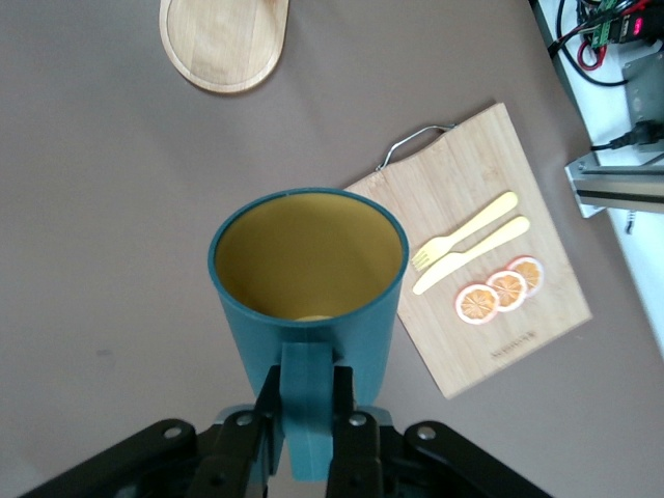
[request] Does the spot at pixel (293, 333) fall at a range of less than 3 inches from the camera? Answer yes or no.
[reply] no
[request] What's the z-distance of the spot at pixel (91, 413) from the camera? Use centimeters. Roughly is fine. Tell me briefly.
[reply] The estimated depth of the spot at pixel (91, 413) from the camera is 53 centimeters.
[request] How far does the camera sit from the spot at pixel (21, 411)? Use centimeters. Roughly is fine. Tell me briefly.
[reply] From the viewpoint of this photo, the spot at pixel (21, 411) is 52 centimeters away.
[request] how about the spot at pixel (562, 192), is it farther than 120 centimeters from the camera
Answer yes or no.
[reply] no
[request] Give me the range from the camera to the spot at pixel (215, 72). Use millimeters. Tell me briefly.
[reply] The distance between the lens and the spot at pixel (215, 72) is 454 millimeters.
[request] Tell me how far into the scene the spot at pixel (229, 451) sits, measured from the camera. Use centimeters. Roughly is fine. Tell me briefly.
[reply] The spot at pixel (229, 451) sits 10 centimeters from the camera.
